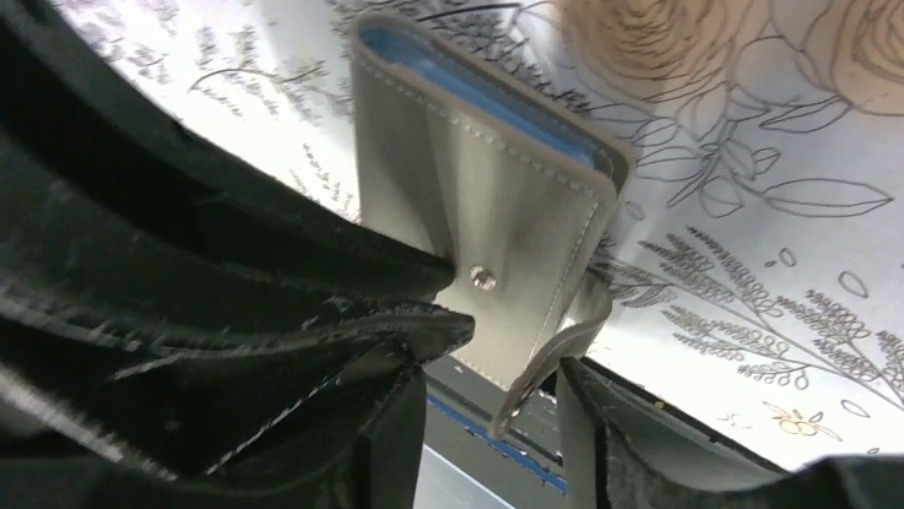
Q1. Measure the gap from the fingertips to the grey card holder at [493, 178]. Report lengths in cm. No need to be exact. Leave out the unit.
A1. 5

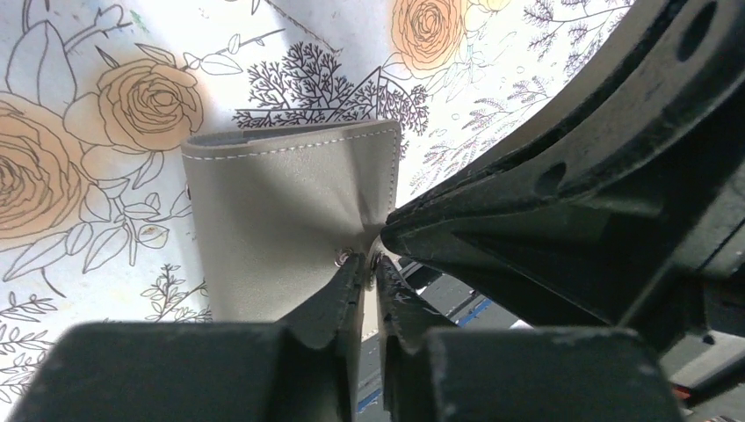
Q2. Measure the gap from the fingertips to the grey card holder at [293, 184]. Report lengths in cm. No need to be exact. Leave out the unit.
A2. 5

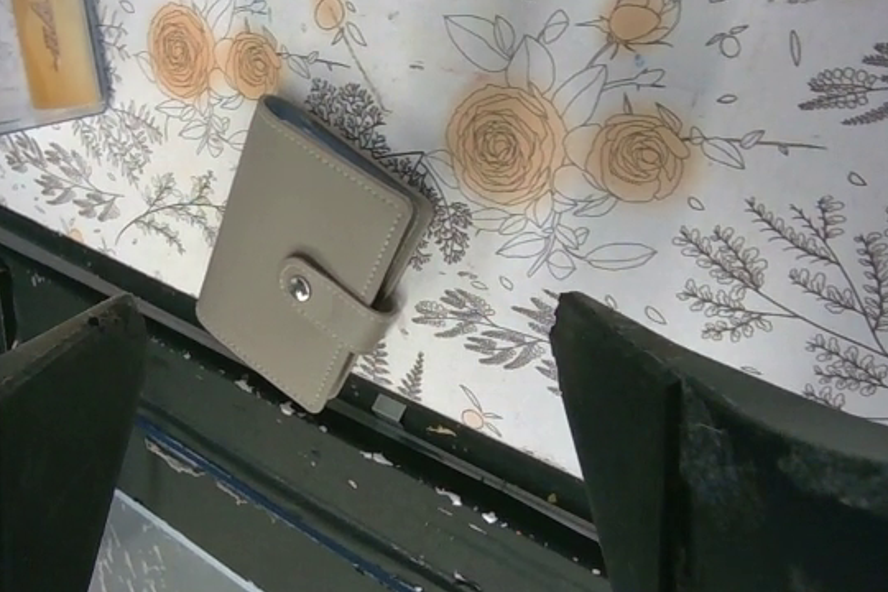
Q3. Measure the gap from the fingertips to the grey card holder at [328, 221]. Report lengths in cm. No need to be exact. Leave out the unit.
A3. 11

